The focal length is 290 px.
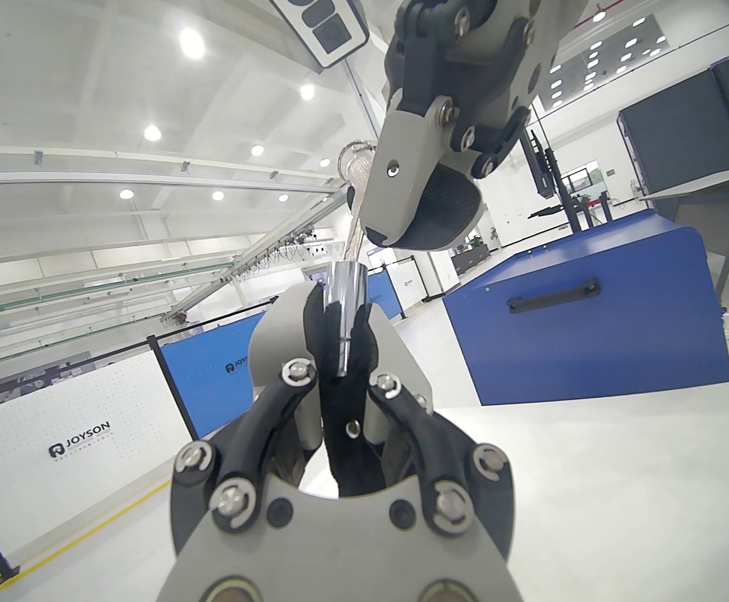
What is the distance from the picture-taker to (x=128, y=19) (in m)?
2.48

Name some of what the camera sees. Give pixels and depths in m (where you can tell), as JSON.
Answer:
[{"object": "shiny metal lock", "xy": [343, 336], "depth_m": 0.117}, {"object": "key", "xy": [353, 228]}]

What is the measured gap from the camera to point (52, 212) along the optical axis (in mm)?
3592

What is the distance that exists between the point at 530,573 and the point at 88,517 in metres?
3.33

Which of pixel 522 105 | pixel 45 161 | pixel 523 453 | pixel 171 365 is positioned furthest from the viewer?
pixel 45 161

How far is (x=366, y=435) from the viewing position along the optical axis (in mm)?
92

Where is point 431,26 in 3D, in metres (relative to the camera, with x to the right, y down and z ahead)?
(0.020, -0.082, 0.085)

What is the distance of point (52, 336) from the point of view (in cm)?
359.9

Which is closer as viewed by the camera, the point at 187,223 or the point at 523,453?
the point at 523,453

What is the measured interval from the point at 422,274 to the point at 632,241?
21.584 ft

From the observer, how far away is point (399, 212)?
114mm

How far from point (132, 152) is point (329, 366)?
5.08 m

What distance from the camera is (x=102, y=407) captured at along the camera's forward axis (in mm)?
2345

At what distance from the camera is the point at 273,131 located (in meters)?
4.79

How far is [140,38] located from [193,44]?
1.843 ft

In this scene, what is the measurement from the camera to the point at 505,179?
269.40 inches

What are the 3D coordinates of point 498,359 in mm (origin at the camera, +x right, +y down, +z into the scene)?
(277, 120, 606)

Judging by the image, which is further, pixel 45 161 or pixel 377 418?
pixel 45 161
